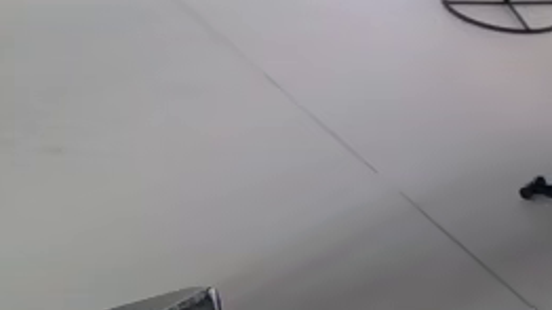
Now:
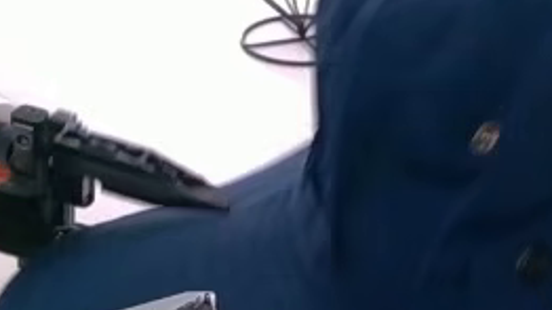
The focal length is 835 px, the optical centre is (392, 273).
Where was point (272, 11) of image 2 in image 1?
out of view
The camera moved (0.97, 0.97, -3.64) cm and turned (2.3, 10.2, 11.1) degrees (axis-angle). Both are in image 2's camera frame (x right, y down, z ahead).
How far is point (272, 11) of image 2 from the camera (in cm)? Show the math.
Same point in image 1: out of view, so can't triangulate
Depth by eye ≈ 86.7 cm
